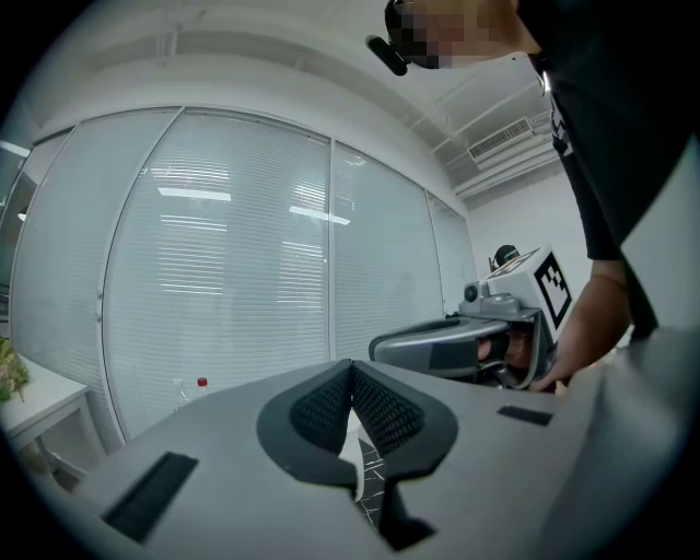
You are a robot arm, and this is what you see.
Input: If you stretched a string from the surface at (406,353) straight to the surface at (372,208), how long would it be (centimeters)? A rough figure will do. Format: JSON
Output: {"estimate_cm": 117}
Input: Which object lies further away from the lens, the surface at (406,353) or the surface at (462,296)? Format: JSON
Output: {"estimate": "surface at (462,296)"}
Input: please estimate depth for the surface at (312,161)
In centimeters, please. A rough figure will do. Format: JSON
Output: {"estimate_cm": 94}
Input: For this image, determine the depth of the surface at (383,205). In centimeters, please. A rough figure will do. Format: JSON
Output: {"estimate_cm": 119}
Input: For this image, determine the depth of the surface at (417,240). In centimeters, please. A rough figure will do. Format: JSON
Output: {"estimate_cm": 134}
